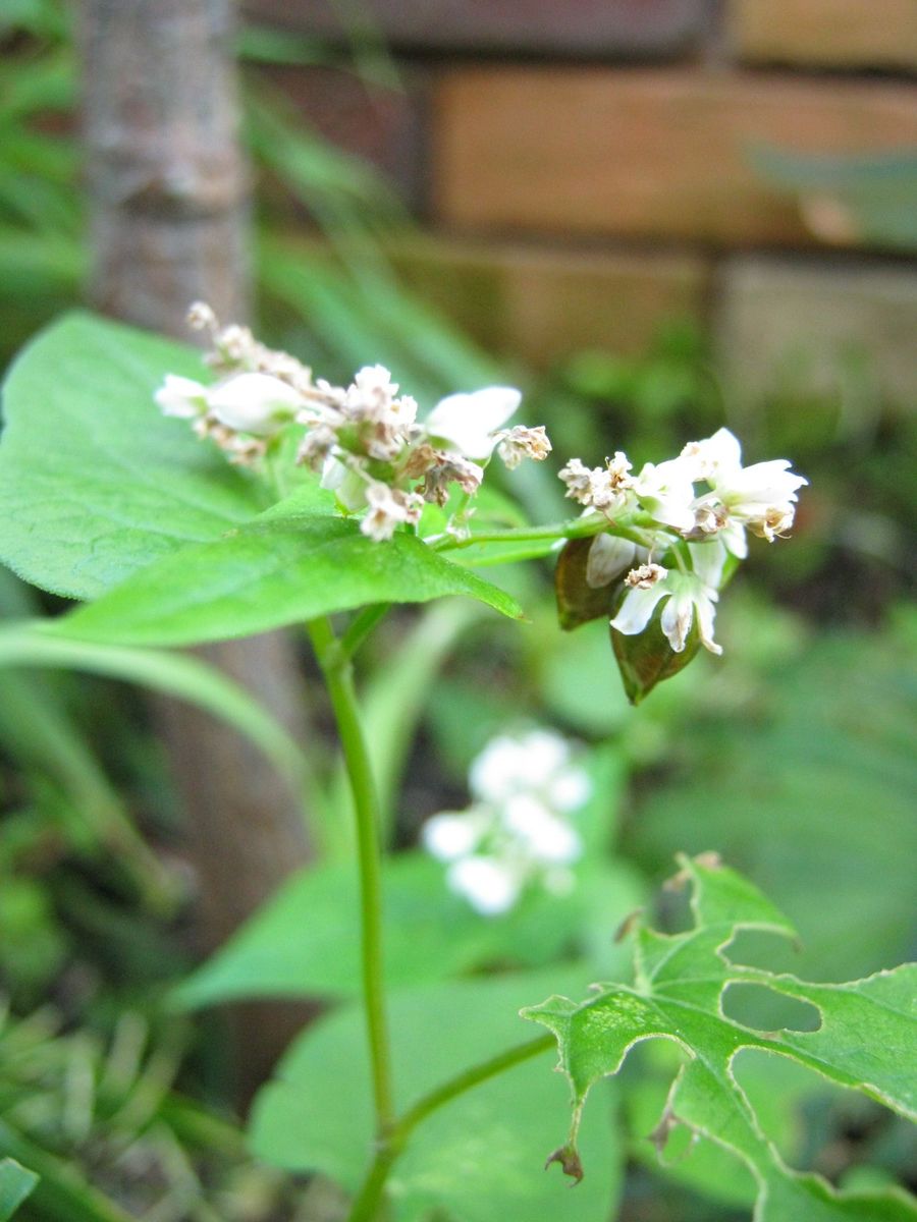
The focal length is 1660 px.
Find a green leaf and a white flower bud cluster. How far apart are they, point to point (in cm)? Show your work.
Green leaf: pixel (269, 585), depth ≈ 9.8 cm
White flower bud cluster: pixel (349, 428), depth ≈ 10.5 cm
Difference in the image plane ≈ 1.1 cm
Depth difference = 10.5 - 9.8 = 0.7 cm
Straight-line distance = √(difference in the image plane² + depth difference²) = √(1.1² + 0.7²) = 1.3 cm
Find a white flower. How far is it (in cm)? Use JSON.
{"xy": [742, 491], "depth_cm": 11.1}
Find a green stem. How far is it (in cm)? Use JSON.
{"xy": [363, 856], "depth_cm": 12.3}
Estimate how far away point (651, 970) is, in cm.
11.7
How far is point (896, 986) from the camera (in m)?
0.111
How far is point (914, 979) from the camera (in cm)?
11.2
